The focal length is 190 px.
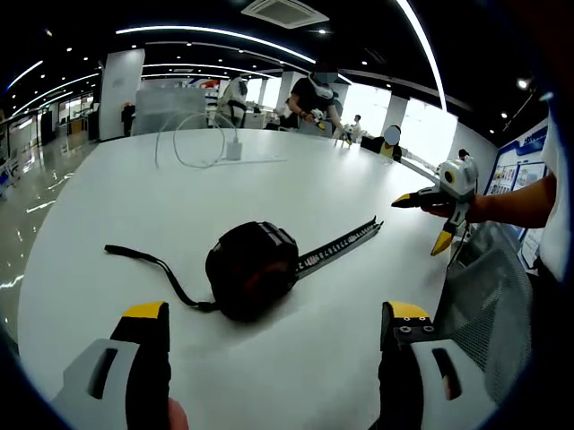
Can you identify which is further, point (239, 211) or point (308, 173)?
point (308, 173)

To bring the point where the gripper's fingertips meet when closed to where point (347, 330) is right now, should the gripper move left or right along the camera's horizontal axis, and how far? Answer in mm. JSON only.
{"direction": "right", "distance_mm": 71}

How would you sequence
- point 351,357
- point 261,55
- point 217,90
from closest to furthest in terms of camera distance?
1. point 351,357
2. point 261,55
3. point 217,90

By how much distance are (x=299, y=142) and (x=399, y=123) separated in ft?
16.15

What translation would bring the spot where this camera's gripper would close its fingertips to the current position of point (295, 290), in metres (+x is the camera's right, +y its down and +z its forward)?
(0.013, 0.029, 0.099)

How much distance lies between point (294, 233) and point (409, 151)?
5414 millimetres

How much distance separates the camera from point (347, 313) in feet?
0.64

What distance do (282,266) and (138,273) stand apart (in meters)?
0.17

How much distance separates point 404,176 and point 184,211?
1.30 m

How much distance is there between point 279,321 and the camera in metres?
0.18

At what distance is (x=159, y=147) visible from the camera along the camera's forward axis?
1.860 ft

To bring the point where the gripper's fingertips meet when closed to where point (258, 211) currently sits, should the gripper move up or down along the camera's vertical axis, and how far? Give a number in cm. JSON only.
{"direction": "up", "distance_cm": 6.9}

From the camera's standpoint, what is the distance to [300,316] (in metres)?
0.18

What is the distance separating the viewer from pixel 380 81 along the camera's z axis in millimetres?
3951

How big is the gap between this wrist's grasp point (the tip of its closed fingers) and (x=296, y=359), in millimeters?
82

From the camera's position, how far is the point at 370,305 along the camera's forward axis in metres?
0.21

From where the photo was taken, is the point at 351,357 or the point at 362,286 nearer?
the point at 351,357

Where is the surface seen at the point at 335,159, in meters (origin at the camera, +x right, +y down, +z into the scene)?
(0.262, -0.278, 0.860)

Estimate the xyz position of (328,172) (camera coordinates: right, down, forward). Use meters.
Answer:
(0.168, -0.161, 0.649)

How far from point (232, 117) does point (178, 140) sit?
2.16 meters

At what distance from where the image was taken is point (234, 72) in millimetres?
4920

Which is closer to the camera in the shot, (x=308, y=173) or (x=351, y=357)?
(x=351, y=357)

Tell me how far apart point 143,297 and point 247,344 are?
0.398ft

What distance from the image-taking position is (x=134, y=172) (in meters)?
0.37

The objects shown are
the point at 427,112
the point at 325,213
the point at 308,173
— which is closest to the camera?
the point at 325,213

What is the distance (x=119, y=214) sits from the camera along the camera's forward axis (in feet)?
0.80

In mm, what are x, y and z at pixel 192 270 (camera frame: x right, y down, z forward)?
(-107, 64, 203)
